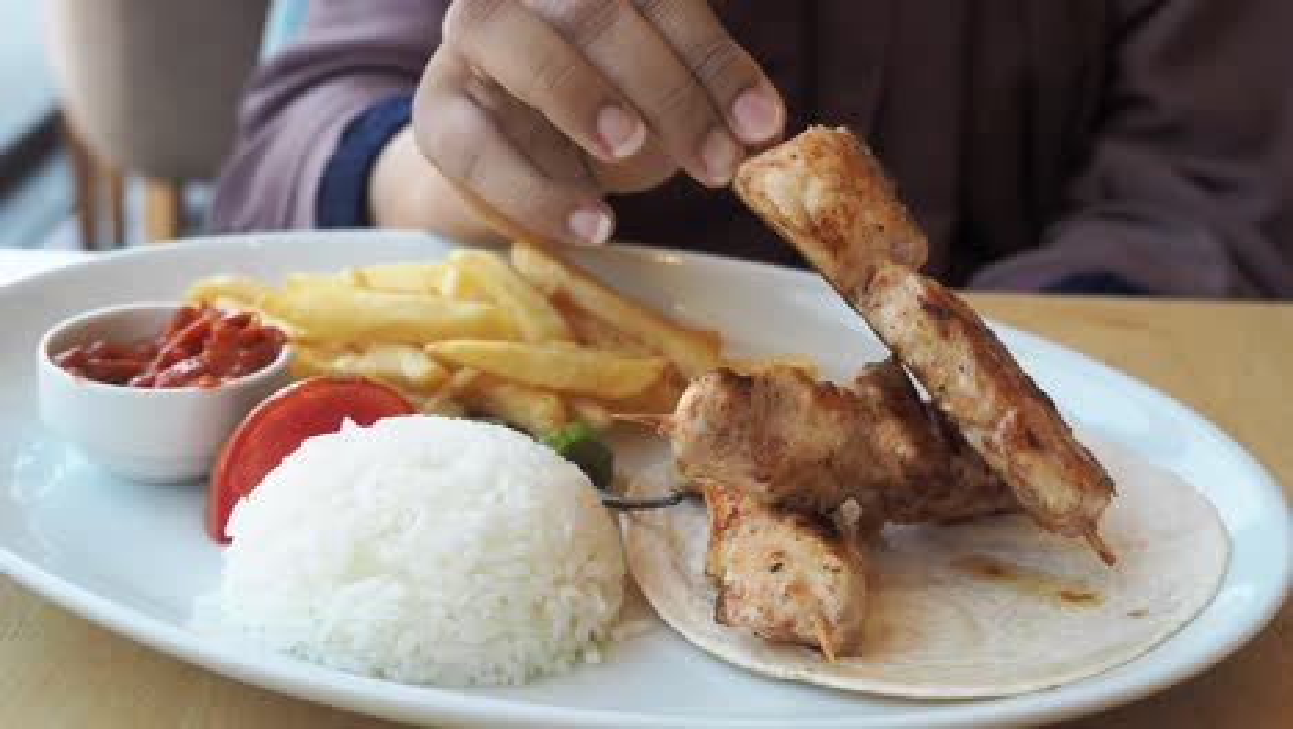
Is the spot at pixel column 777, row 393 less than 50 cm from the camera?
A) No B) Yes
A) No
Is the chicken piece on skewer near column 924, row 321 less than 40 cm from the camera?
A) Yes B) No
B) No
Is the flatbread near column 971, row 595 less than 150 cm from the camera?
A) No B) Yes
B) Yes
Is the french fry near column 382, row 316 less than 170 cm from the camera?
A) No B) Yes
B) Yes
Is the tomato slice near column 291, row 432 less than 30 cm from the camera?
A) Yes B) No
B) No
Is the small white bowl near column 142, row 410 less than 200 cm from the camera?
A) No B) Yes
B) Yes
